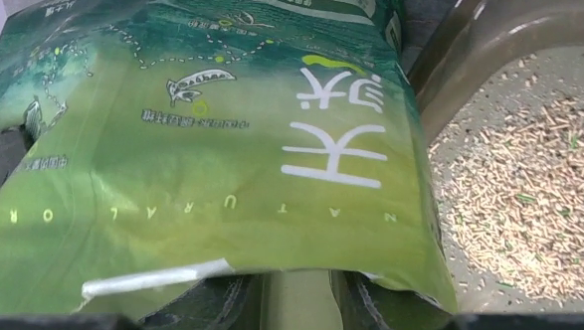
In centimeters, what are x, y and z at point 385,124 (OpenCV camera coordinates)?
(2.7, -1.1, 12.1)

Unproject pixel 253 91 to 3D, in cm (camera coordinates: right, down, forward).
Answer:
(-1.1, -2.2, 13.0)

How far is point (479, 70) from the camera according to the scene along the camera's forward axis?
0.158 meters

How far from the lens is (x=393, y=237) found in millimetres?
97

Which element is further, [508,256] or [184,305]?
[508,256]

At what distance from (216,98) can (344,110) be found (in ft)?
0.125

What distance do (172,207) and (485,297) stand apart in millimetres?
293

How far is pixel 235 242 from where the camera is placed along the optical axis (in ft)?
0.326

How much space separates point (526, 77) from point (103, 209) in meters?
0.234

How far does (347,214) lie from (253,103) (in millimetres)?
45

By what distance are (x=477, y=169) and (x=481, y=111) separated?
0.040 m

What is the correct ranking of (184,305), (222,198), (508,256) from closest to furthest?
(184,305) → (222,198) → (508,256)

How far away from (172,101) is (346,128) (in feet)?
0.172

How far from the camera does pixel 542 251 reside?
0.267 m

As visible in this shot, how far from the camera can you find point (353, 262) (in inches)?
3.67

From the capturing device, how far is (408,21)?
0.895 feet

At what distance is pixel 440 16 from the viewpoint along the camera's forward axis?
26.1cm

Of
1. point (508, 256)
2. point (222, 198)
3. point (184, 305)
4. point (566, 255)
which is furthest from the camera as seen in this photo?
point (508, 256)

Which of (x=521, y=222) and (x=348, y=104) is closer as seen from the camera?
(x=348, y=104)

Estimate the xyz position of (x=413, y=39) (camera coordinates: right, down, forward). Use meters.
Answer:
(0.078, -0.080, 0.275)

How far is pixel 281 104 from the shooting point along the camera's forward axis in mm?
126

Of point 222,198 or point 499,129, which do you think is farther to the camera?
point 499,129

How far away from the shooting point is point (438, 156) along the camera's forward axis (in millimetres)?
296
